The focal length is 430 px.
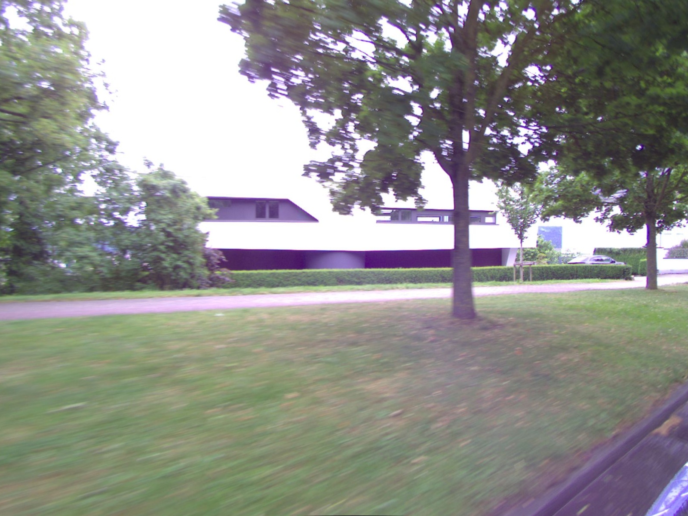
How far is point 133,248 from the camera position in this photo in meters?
16.6

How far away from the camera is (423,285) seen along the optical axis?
15.8m

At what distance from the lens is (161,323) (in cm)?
682

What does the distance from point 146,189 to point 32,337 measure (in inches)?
430

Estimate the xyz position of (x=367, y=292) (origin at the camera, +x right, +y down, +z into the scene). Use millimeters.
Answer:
(766, 1040, 13531)

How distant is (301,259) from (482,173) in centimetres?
2638

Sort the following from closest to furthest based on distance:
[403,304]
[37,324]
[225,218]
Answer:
[37,324] → [403,304] → [225,218]

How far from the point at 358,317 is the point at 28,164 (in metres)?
20.3

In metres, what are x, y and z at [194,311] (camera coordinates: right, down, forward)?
(-2.83, 0.99, 8.19)

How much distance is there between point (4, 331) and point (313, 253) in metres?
24.2

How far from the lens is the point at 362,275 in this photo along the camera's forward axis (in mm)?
23988

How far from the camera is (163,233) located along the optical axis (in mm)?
15156

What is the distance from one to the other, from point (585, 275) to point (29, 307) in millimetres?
26295

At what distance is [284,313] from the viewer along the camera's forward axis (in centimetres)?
798

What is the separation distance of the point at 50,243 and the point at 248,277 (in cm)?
967

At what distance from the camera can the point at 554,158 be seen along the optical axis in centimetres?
738

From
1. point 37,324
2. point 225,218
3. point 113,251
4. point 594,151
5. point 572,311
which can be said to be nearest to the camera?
point 37,324

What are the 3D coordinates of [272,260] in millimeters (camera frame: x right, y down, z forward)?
(-5467, 158, 32917)

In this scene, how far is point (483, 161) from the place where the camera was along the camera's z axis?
761cm

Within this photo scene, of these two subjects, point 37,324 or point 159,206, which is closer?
point 37,324

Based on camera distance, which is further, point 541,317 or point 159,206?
point 159,206

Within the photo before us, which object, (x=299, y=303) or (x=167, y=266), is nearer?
(x=299, y=303)

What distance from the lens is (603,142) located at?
6868 mm
